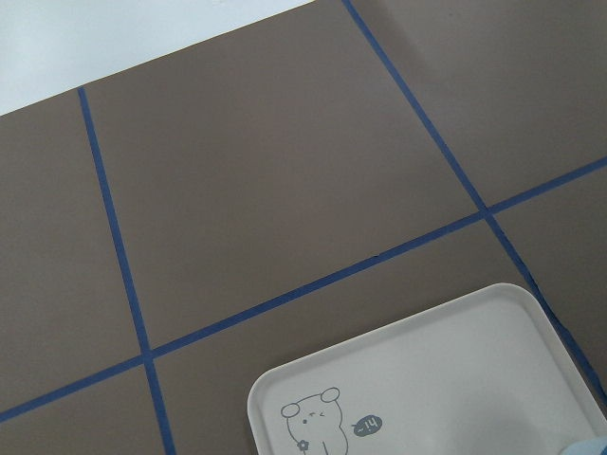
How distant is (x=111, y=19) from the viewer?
80.8cm

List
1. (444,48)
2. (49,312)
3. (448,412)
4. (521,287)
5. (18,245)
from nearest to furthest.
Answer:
(448,412) → (521,287) → (49,312) → (18,245) → (444,48)

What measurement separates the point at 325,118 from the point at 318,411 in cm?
34.9

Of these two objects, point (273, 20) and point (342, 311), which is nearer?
point (342, 311)

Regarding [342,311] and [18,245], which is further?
[18,245]

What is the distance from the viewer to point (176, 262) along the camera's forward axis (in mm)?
502

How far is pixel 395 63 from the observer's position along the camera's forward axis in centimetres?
59.1

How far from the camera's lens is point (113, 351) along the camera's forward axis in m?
0.467

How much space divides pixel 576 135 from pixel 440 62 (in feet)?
0.627

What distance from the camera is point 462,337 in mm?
445

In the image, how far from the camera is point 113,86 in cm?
61.2

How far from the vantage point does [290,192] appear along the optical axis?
0.526m

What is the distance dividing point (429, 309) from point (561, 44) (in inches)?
16.36

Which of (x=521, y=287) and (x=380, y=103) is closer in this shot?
(x=521, y=287)

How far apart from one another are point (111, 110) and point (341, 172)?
1.067 feet

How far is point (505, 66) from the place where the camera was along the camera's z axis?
1.888 ft

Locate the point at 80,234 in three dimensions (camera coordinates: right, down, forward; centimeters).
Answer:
(-26.6, 0.5, 52.5)

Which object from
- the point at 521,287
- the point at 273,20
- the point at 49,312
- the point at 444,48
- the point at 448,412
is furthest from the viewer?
the point at 273,20

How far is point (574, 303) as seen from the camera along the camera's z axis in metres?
0.451

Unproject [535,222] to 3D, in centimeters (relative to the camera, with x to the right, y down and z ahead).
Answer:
(25.7, -0.9, 48.9)

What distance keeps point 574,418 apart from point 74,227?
0.570 metres

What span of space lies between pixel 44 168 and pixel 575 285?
64.1cm

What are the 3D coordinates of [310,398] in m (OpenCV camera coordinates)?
(0.007, 0.165, 0.433)
